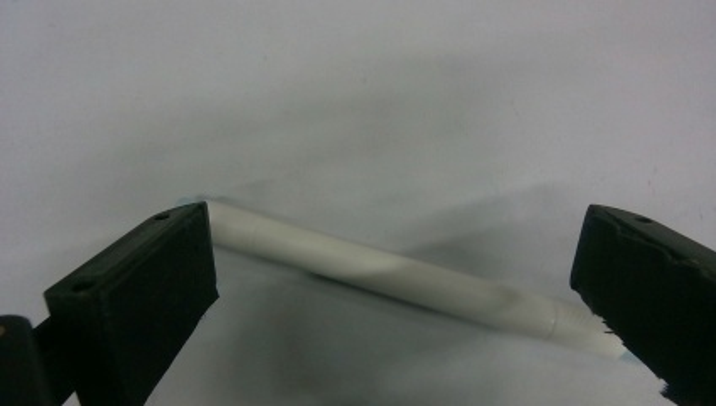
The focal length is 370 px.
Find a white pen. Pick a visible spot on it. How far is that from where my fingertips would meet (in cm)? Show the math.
Where the fingertips would meet: pixel (389, 228), depth: about 11.4 cm
White pen: pixel (380, 274), depth: about 11.1 cm
Ahead = object depth - fingertip depth = 11.1 - 11.4 = -0.3 cm
Right of the fingertips: about -0.3 cm
Down from the fingertips: about 1.4 cm
Total distance = sqrt(ahead^2 + right^2 + down^2) = sqrt((-0.3)^2 + (-0.3)^2 + 1.4^2) = 1.5 cm
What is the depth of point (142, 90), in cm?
13.8
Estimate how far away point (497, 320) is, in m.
0.109
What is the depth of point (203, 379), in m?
0.115
